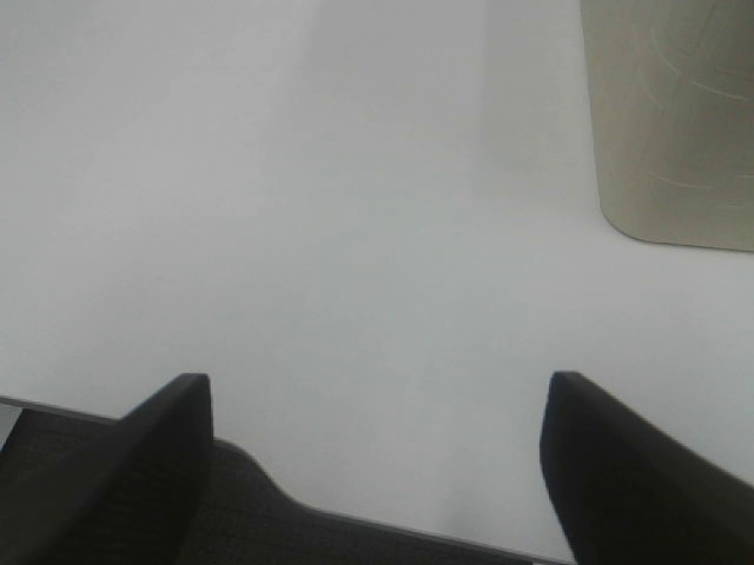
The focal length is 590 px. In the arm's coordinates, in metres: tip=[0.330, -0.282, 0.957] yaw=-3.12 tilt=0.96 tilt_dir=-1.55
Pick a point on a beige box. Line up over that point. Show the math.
Beige box: pixel (672, 118)
Spot straight below the gripper: (365, 563)
Offset right in the image ≈ 0.156 m
Offset up in the image ≈ 0.192 m
Image right, in the arm's axes = (cos(yaw), sin(yaw)) = (cos(-3.12), sin(-3.12)) = (-1.000, -0.022)
Image up, in the arm's axes = (-sin(yaw), cos(yaw)) = (0.022, -1.000)
Move = offset right · image right + offset up · image up = 0.156 · (-1.000, -0.022) + 0.192 · (0.022, -1.000) = (-0.152, -0.195) m
Goal = tip + move = (0.330, -0.282) + (-0.152, -0.195) = (0.178, -0.477) m
Distance to move = √((-0.152)² + (-0.195)²) = 0.247 m
Already lined up (within 0.02 m)? 0.247 ≥ 0.02, so no
